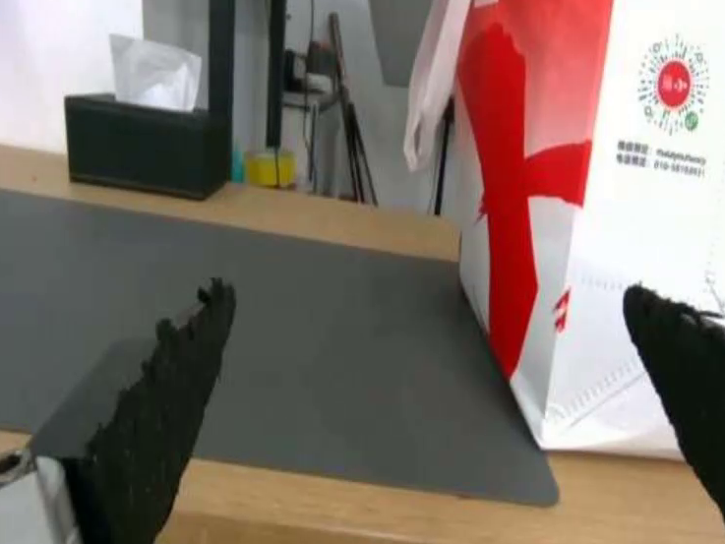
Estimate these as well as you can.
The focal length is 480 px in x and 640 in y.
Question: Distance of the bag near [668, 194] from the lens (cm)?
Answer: 30.9 centimeters

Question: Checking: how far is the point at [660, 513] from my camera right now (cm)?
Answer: 32.9 centimeters

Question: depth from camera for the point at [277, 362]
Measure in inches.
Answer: 16.7 inches

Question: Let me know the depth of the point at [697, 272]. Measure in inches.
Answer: 12.6 inches

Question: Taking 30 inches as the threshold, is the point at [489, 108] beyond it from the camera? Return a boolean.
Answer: False

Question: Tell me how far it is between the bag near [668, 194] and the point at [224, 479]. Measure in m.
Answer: 0.328 meters

